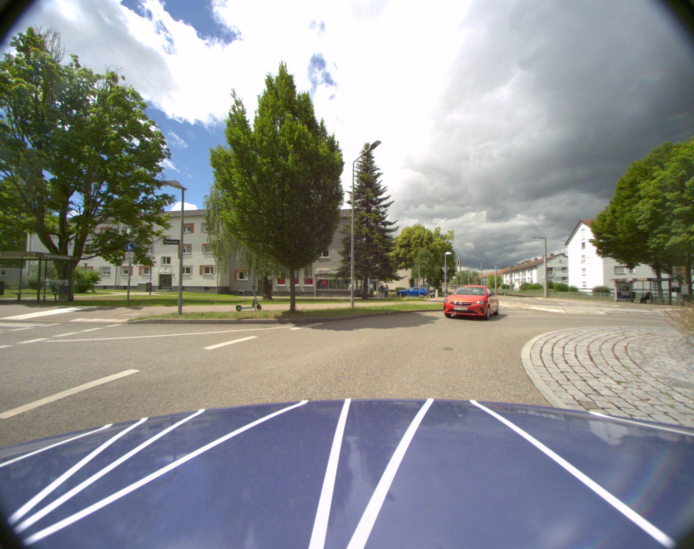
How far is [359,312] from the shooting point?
10773 millimetres

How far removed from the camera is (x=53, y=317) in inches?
375

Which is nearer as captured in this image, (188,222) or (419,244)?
(188,222)

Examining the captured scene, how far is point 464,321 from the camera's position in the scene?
944 cm

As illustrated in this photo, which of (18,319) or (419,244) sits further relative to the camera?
(419,244)

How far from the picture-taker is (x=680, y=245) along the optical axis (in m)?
17.5

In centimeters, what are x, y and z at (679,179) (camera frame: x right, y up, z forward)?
(2615, 770, 1927)

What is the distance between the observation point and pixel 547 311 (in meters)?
13.9

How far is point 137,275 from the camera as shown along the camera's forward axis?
33202 millimetres

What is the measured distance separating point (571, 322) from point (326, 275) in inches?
926

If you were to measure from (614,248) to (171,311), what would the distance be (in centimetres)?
3827

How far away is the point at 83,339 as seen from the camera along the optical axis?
22.2ft

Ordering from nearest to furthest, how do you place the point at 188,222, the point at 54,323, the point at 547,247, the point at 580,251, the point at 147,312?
the point at 54,323 → the point at 147,312 → the point at 188,222 → the point at 547,247 → the point at 580,251

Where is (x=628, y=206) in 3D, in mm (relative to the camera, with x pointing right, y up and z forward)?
(25356, 6430, 22059)

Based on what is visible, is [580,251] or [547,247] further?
[580,251]

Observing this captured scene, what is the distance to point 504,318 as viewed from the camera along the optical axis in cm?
1042

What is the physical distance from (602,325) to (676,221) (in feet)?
62.0

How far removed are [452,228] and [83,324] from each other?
66.2 meters

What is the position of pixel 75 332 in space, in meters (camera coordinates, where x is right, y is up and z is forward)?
(-8.47, -1.71, 7.57)

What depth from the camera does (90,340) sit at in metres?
6.59

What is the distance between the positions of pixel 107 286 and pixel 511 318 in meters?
47.5

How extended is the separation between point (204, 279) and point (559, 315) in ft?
114

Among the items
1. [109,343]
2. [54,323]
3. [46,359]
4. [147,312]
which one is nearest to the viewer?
[46,359]
